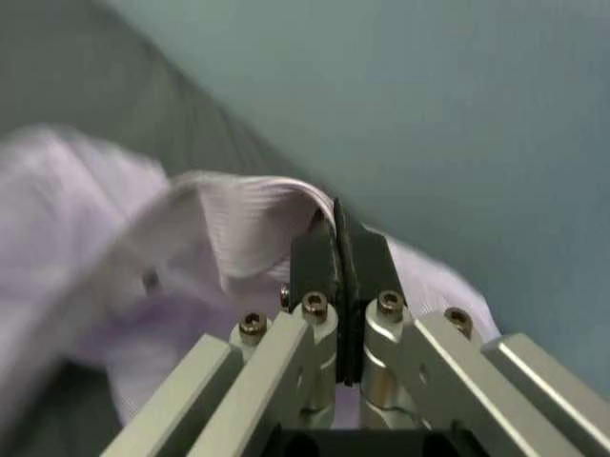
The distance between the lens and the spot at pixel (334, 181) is 23.5 in.
